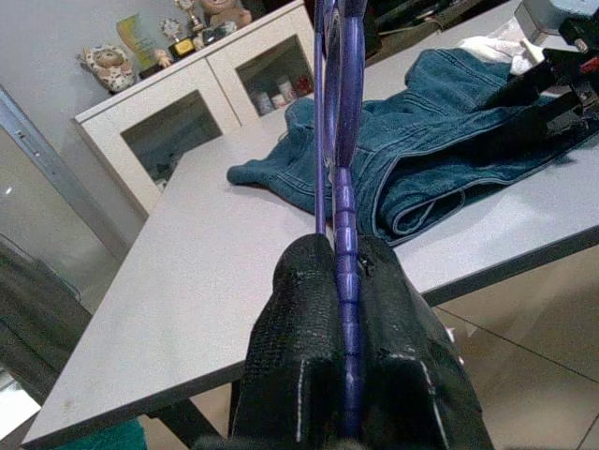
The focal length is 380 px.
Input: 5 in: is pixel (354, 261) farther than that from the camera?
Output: no
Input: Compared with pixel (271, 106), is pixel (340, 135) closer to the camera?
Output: yes
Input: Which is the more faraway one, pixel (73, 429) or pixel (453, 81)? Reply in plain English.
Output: Between pixel (73, 429) and pixel (453, 81), the object deeper in the scene is pixel (453, 81).
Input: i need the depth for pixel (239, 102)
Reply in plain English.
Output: The z-distance from the camera to pixel (239, 102) is 45 in.
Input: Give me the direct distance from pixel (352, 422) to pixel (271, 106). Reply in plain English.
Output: The distance of pixel (352, 422) from pixel (271, 106) is about 51 in.
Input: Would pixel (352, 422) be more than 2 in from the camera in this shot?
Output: yes
